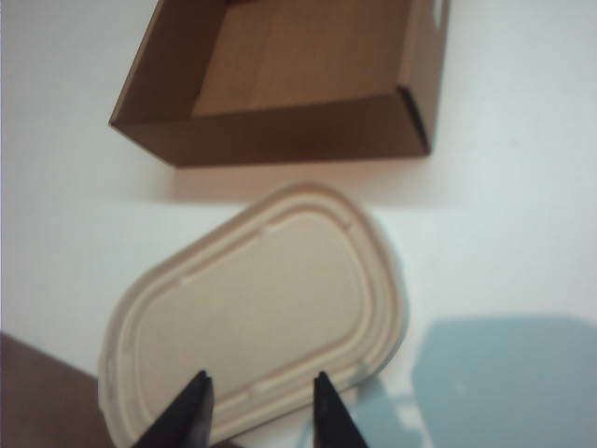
Operator: What about the box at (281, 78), within 70cm of the jaw tips? Return a boolean.
Robot: True
